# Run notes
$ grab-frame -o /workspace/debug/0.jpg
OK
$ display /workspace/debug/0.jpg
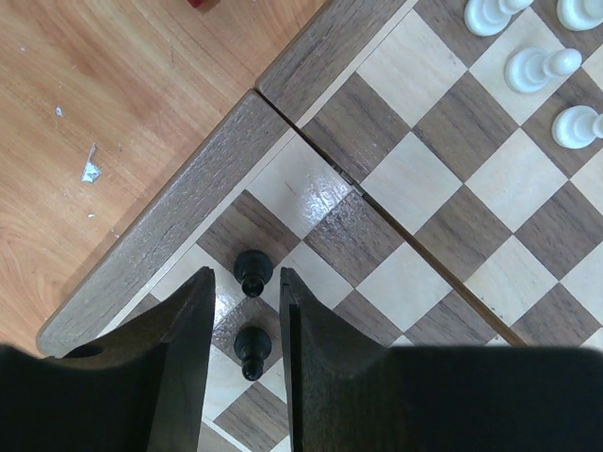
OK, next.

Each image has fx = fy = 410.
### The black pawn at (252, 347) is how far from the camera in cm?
16.5

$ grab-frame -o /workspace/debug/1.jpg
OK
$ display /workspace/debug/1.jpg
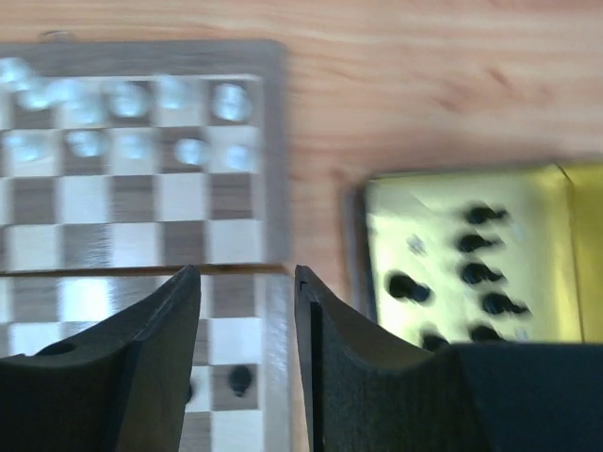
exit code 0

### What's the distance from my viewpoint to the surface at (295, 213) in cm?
28.8

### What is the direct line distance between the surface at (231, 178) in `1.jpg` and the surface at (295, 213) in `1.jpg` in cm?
5.6

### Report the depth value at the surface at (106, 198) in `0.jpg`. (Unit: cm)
17.8

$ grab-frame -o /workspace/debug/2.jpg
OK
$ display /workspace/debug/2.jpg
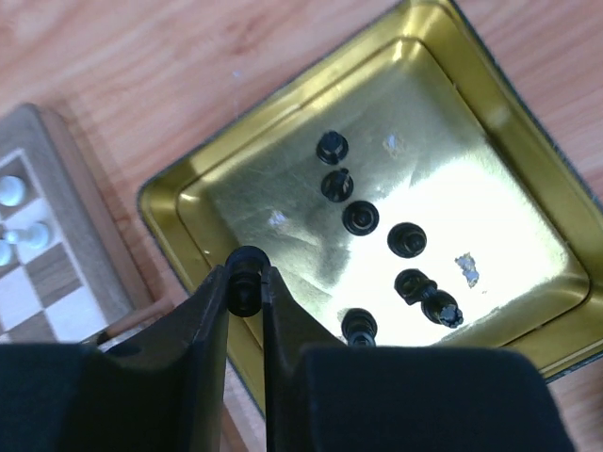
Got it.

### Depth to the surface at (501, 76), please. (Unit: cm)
17.4

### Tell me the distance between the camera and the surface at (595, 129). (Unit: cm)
22.2

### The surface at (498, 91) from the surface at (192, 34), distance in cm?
17.3

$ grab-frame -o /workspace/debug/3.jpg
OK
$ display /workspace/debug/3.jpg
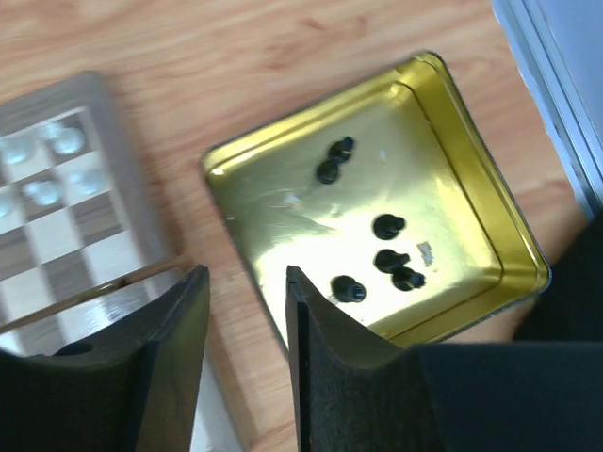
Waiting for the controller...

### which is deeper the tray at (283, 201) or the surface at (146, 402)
tray at (283, 201)

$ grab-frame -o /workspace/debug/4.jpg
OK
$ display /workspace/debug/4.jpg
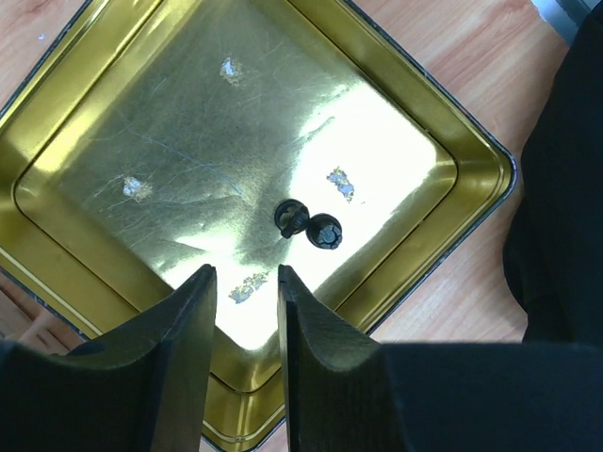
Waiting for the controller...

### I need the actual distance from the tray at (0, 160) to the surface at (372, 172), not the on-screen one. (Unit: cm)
17.6

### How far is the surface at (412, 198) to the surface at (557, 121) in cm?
7.0

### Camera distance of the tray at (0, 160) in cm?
16.9

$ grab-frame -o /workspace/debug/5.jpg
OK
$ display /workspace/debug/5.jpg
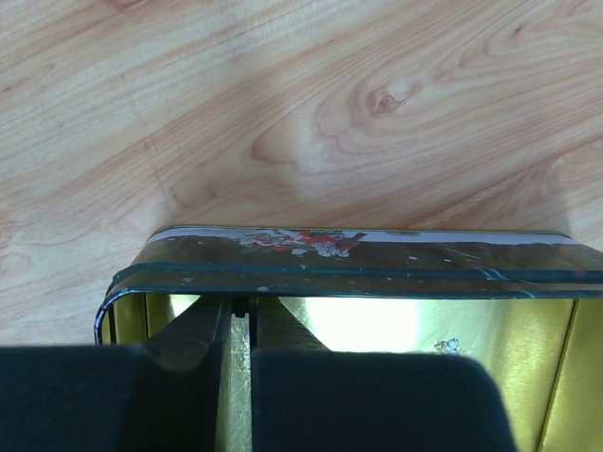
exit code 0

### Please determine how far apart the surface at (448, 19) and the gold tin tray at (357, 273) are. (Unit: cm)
9.2

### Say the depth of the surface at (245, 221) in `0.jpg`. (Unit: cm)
15.9

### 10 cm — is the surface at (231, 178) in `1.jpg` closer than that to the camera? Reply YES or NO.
NO

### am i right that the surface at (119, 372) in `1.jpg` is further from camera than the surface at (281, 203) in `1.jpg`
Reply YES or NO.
NO

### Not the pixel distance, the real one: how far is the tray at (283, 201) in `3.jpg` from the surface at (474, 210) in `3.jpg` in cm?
14.2

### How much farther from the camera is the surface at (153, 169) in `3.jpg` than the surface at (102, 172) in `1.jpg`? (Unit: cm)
5.1

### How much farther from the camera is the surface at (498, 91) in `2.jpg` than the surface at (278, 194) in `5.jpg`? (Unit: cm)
3.7

